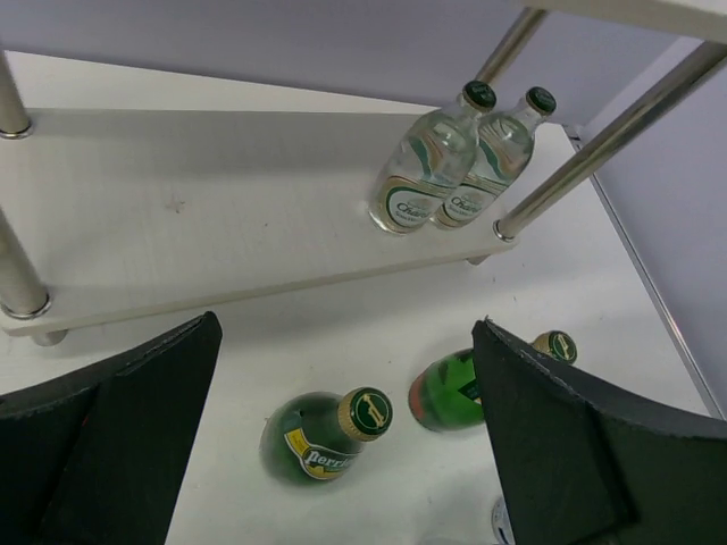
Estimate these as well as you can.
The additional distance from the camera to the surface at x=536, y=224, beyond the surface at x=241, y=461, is 279mm.
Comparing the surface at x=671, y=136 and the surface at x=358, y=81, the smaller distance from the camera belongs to the surface at x=358, y=81.
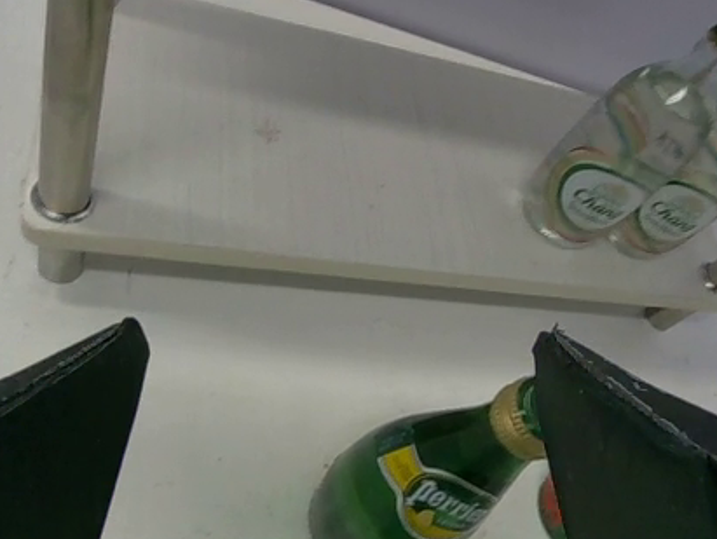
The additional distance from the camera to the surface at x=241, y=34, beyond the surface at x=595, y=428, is 352mm.
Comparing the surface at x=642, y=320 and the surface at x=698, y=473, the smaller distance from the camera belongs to the surface at x=698, y=473.
